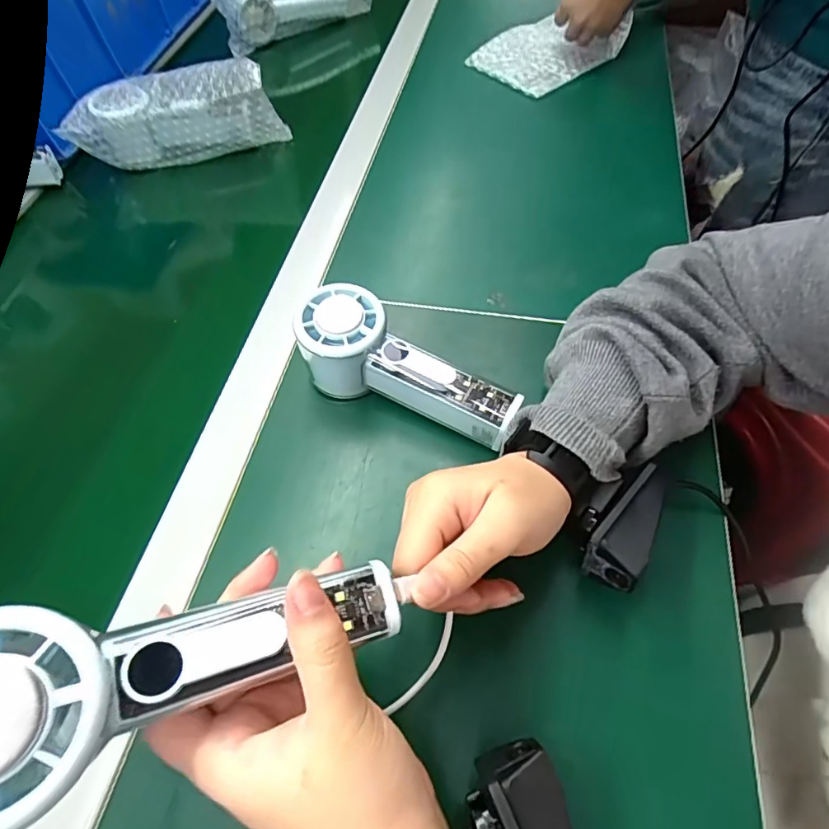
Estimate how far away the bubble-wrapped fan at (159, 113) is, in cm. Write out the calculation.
Endpoints: (56, 134), (265, 91)
Real span ~ 21.6 cm
Apparent span = sqrt((265 - 56)**2 + (134 - 91)**2) = 213 px
Focal length ~ 510 px
Depth = focal length * real span / apparent span = 510 * 21.6 / 213 = 51.7 cm
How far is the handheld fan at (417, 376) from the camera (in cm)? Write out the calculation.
Endpoints: (301, 311), (502, 449)
Real span ~ 16.1 cm
Apparent span = sqrt((502 - 301)**2 + (449 - 311)**2) = 244 px
Depth = focal length * real span / apparent span = 510 * 16.1 / 244 = 33.7 cm
